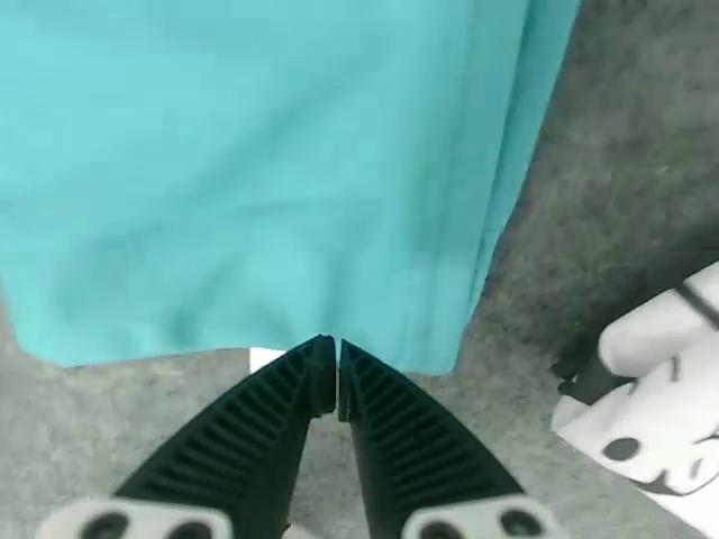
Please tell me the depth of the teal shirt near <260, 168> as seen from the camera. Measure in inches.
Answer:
Looks like 6.6 inches.
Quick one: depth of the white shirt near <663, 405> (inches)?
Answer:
6.0 inches from the camera.
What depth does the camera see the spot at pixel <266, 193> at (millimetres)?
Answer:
It's 172 millimetres away.
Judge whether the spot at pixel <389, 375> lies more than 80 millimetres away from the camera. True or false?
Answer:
True
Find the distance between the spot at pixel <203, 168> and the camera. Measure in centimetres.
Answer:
The camera is 16.8 centimetres from the spot at pixel <203, 168>.
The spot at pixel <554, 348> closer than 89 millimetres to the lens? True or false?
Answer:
False
